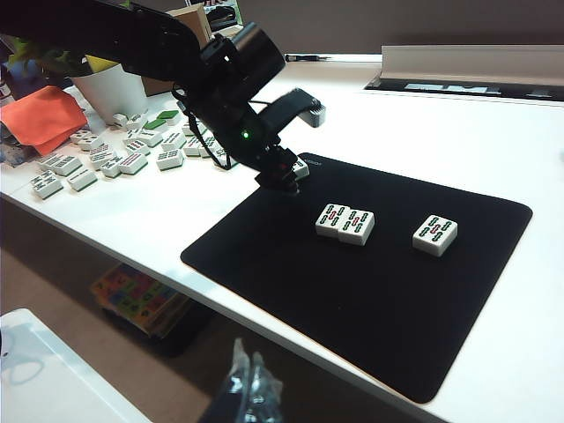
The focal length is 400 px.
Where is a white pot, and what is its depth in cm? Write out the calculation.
Location: (115, 92)
Edges: (88, 101), (142, 85)
Apparent size = sqrt((142 - 88)^2 + (101 - 85)^2) = 56 px
True size: about 12.9 cm
Distance from the camera = focal length * true size / apparent size = 400 * 12.9 / 56 = 92.1 cm
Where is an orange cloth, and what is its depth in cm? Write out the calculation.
Location: (44, 118)
Edges: (16, 137), (70, 95)
Apparent size = sqrt((70 - 16)^2 + (137 - 95)^2) = 68 px
True size: about 15.7 cm
Distance from the camera = focal length * true size / apparent size = 400 * 15.7 / 68 = 92.4 cm
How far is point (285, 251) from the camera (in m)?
0.517
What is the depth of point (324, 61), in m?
1.029
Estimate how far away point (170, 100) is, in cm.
105.7
